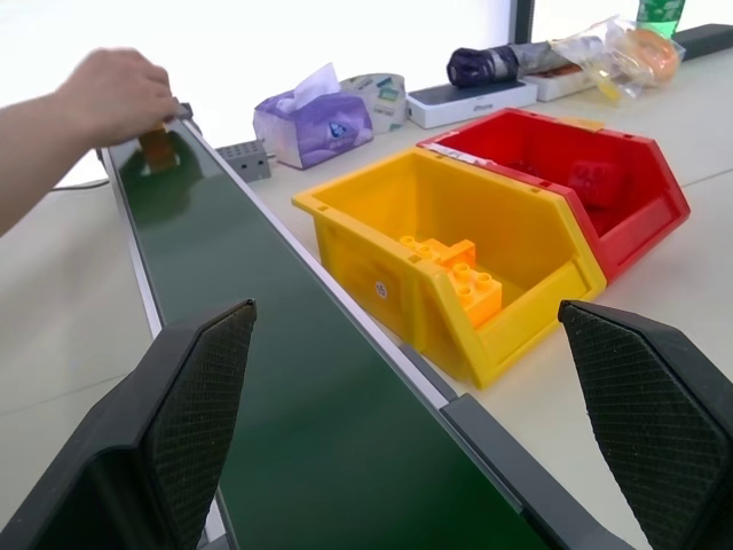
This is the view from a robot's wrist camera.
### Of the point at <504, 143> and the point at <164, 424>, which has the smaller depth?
It looks like the point at <164, 424> is nearer.

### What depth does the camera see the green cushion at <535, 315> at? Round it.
The camera can't see the green cushion from here.

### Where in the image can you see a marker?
I don't see any marker in this image.

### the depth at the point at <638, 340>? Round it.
8 centimeters or so.

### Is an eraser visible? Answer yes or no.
no

